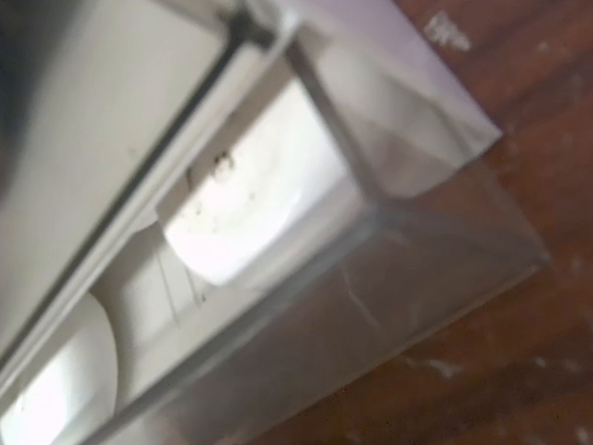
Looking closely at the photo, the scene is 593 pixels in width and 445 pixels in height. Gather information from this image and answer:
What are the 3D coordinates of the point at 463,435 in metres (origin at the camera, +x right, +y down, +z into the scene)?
(0.026, 0.032, 0.084)

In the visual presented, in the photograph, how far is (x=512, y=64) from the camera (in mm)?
84

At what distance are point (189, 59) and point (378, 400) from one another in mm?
68

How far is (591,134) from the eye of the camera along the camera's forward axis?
3.02 inches

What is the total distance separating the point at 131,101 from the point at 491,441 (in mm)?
71

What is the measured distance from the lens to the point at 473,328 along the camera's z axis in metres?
0.085

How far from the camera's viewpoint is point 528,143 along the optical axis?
8.2 centimetres

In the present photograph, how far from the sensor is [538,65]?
8.2 cm

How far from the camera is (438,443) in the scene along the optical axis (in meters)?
0.086

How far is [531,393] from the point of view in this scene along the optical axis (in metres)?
0.078

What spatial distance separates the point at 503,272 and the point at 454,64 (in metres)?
0.035

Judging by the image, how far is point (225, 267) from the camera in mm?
83

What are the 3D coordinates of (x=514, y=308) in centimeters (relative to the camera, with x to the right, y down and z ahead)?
(3.2, 1.2, 8.1)

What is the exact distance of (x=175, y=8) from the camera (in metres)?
0.050

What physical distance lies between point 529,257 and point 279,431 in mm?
61

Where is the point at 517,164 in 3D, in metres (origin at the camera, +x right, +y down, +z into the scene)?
(0.034, -0.009, 0.083)
